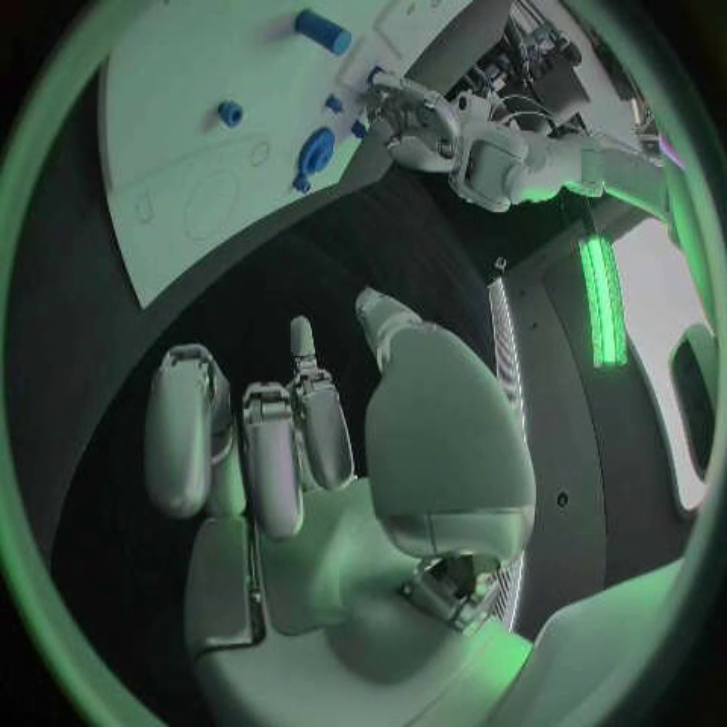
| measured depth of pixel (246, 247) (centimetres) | 25.7 |
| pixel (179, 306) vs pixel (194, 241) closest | pixel (194, 241) |
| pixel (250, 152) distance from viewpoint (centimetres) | 13.3 |
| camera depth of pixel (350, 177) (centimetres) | 40.5 |
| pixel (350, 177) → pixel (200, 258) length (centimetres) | 38.1 |
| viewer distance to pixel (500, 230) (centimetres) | 199.6 |
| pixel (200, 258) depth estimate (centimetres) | 16.8 |
